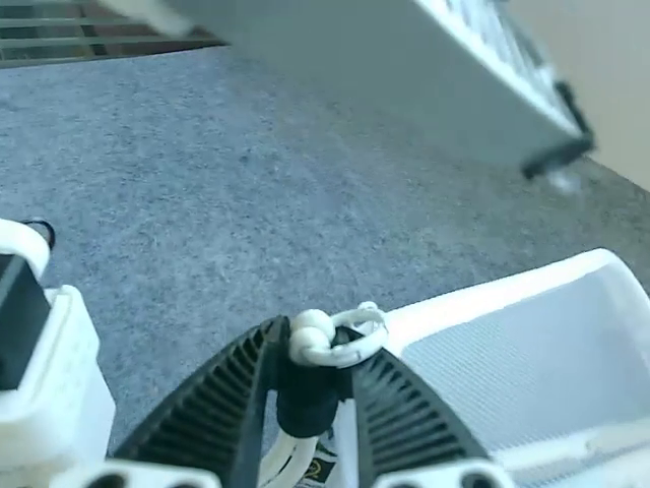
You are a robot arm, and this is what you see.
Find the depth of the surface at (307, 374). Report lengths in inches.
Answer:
4.4 in
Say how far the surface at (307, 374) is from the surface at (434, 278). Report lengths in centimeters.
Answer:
23.0 cm
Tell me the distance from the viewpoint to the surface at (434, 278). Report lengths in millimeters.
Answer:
327 mm
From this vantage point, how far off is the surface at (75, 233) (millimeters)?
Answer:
318 mm
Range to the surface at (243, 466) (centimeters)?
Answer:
8.2 cm
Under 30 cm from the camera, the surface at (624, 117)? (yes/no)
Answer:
No
